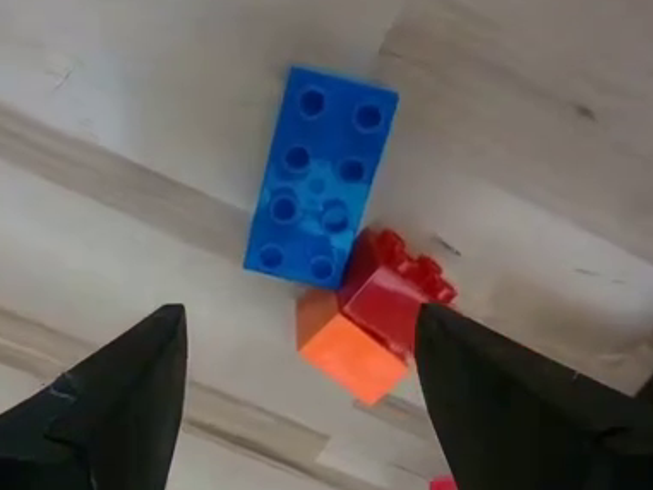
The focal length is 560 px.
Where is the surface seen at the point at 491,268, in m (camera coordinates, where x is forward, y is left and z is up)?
(0.204, -0.057, -0.008)

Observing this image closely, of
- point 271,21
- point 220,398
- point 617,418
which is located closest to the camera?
point 617,418

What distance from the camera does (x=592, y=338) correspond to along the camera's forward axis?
0.218 m

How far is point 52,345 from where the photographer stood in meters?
0.204

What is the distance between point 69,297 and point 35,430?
0.502 ft

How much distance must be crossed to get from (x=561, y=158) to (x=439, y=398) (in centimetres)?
12.0

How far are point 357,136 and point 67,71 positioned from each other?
0.308ft

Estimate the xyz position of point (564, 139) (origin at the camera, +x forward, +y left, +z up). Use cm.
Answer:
(18.8, -7.6, 3.4)

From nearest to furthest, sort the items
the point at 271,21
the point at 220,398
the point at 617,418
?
the point at 617,418
the point at 271,21
the point at 220,398

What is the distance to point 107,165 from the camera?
18.0 centimetres

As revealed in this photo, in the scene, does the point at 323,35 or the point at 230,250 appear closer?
the point at 323,35

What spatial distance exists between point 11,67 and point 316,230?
4.32 inches

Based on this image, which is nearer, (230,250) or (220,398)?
(230,250)

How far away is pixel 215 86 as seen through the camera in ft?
0.568

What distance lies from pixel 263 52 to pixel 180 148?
1.60 inches

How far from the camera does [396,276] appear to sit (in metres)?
0.171

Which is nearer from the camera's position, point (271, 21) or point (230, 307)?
point (271, 21)

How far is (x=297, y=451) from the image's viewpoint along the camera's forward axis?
0.754ft

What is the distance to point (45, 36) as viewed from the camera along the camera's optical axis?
16.3 cm

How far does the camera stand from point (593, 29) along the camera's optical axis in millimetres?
176

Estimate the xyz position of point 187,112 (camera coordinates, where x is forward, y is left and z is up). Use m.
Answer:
(0.175, 0.045, 0.043)

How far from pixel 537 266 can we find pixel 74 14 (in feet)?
0.574

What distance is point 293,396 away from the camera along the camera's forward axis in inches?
8.64
